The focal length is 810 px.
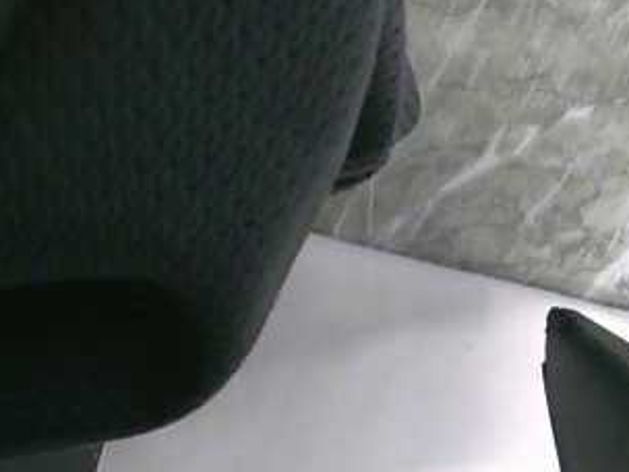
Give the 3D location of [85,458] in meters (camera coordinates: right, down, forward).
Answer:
(-0.038, 0.037, 0.137)

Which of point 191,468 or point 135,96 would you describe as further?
point 191,468

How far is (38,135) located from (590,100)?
16.2 centimetres

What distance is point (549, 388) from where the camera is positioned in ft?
0.471

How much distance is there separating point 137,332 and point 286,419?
0.127 m

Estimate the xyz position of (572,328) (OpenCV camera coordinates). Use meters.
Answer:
(0.042, 0.015, 0.130)

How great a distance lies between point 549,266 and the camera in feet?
0.641

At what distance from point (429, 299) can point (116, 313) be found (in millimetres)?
134

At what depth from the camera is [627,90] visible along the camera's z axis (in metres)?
0.186

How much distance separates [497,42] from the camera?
6.61 inches

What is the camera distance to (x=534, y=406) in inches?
8.28

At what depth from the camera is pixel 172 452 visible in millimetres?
172

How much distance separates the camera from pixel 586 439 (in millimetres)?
120

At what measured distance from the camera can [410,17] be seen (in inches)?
6.25

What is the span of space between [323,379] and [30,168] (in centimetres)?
14.2

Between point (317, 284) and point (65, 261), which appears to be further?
point (317, 284)

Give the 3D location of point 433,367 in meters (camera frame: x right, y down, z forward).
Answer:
(0.028, 0.031, 0.192)

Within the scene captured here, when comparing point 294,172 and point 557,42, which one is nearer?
point 294,172

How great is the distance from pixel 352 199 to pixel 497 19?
4.8 cm

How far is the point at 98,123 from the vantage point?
4.3 centimetres

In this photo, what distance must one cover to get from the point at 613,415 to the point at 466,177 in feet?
0.261
